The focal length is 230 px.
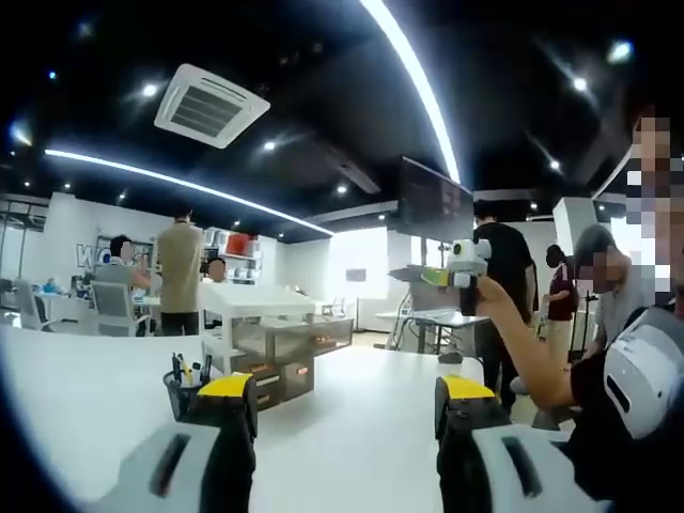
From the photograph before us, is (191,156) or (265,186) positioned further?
(265,186)

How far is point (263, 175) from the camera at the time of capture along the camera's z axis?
3.381 m

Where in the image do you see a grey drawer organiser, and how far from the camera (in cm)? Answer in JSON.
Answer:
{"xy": [274, 358], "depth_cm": 28.4}

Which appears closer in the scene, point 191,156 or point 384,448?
point 384,448

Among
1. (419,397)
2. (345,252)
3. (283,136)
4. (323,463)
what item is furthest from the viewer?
(345,252)

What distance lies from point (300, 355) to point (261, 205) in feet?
14.267

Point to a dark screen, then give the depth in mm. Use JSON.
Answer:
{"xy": [433, 198], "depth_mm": 962}

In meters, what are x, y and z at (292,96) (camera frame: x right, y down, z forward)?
(-0.560, -1.824, 1.786)

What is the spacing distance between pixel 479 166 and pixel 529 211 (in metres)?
2.034

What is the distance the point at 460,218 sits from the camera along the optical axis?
1068mm

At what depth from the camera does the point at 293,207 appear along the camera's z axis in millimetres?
4757

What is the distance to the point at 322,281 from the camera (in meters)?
5.575

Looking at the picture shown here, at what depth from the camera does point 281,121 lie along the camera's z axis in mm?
2166

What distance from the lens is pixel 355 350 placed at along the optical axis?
913 mm

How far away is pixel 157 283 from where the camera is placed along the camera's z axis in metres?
3.307

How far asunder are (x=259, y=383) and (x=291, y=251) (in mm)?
5815

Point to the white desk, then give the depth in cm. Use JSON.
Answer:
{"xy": [353, 438], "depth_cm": 30.1}

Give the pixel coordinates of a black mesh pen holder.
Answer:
(181,391)

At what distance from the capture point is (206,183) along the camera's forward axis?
3.299 metres

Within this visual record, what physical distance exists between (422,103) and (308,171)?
2.344 metres

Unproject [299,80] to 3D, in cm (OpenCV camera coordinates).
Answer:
(-44.7, -185.0, 157.1)
